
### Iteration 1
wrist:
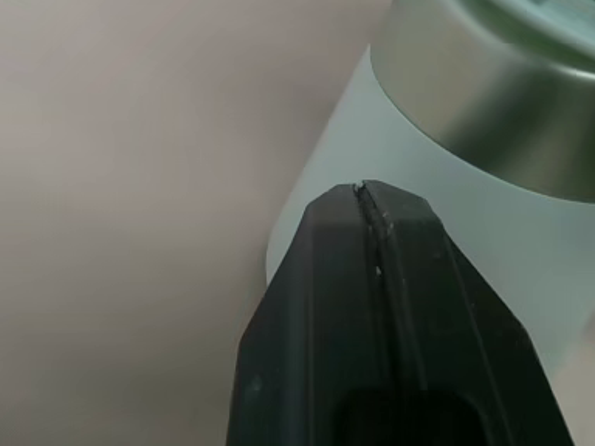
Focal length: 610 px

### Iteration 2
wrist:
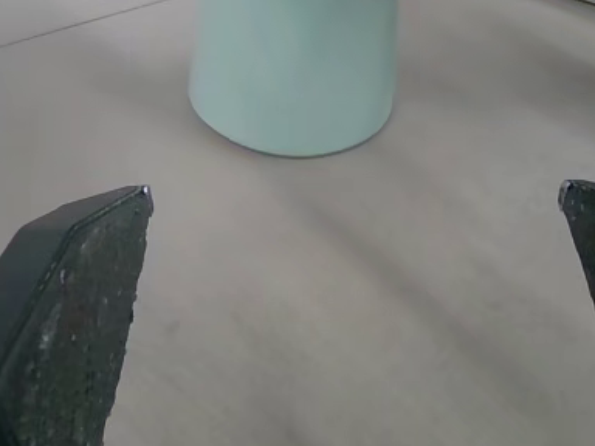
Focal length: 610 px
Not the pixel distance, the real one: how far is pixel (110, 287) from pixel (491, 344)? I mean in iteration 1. 0.107 meters.
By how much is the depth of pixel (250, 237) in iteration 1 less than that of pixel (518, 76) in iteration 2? 0.112 meters.
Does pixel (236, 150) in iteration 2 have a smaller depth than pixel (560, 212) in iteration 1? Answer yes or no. No.
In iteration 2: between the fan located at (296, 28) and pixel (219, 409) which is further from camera The fan located at (296, 28).
